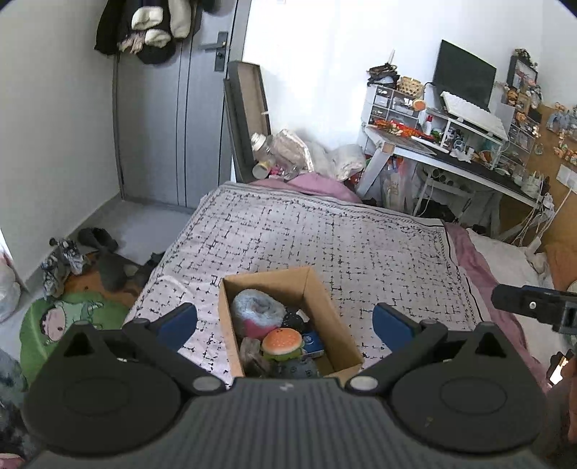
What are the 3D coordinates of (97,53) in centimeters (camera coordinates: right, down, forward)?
(-99.7, -99.2, 89.1)

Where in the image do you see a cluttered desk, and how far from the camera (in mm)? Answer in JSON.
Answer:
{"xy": [451, 151], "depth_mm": 921}

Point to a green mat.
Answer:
(58, 325)

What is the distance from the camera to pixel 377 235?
2.412ft

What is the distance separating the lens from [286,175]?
1028 mm

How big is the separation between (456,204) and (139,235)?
68.52 inches

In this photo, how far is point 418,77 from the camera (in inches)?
38.60

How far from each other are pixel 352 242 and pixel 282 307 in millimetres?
339

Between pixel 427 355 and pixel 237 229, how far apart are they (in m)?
0.629

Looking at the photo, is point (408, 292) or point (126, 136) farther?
point (126, 136)

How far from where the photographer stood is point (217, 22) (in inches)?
37.55

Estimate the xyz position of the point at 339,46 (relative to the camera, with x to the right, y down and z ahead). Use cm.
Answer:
(25.0, -88.7, 97.3)

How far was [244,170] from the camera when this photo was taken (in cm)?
98.7

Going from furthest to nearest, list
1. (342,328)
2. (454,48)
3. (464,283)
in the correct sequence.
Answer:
(454,48)
(464,283)
(342,328)

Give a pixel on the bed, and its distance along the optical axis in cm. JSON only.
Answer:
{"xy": [325, 230], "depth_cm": 73.2}

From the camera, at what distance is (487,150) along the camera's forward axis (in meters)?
1.022

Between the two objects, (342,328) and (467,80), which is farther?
(467,80)

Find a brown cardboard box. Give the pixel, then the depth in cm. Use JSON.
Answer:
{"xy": [317, 299], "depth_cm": 44.2}

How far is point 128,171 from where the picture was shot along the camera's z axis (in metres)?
1.474

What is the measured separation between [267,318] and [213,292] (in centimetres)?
16.7

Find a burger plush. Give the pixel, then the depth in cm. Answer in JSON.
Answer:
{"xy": [282, 343], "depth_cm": 37.5}

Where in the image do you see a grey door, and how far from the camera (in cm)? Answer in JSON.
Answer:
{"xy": [158, 118], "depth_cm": 127.5}

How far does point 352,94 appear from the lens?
3.614ft
